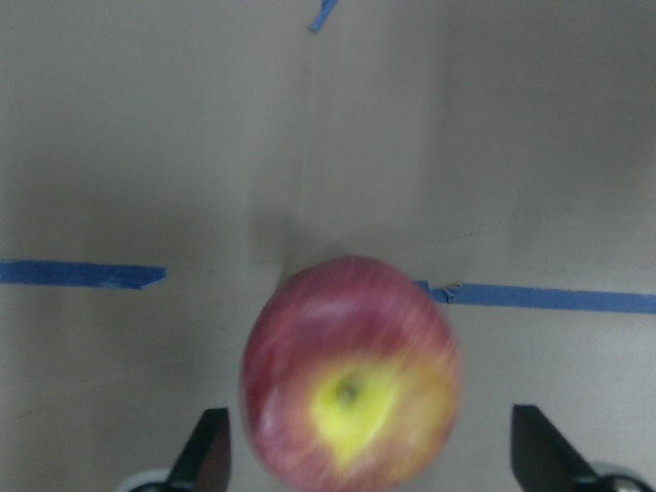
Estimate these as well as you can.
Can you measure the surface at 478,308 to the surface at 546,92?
0.096 m

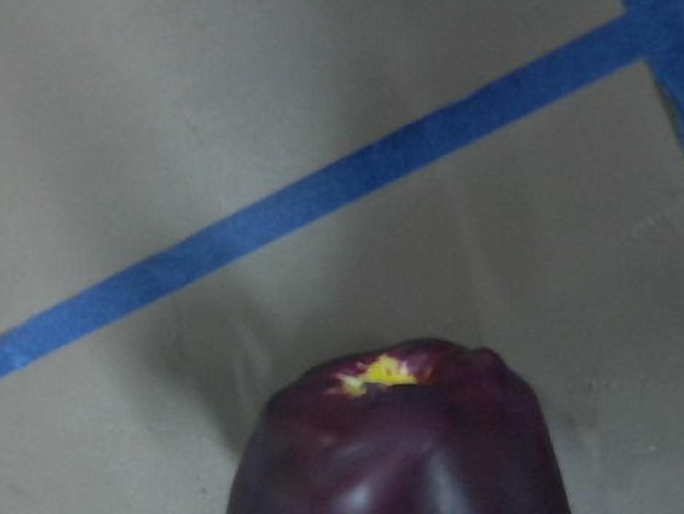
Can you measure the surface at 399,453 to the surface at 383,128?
0.070 m

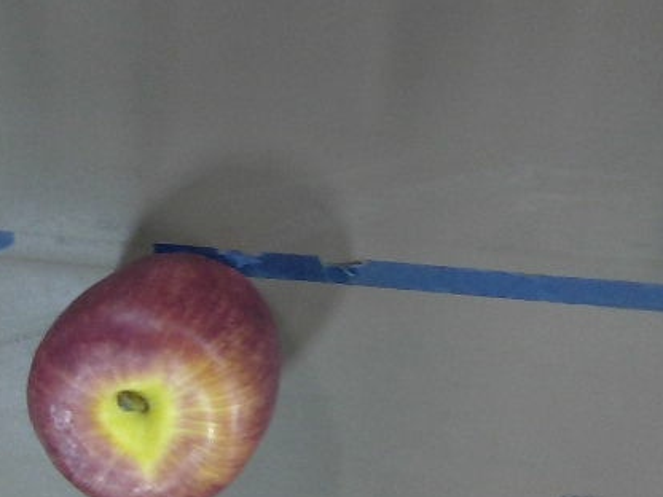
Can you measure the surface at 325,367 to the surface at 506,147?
0.100 m

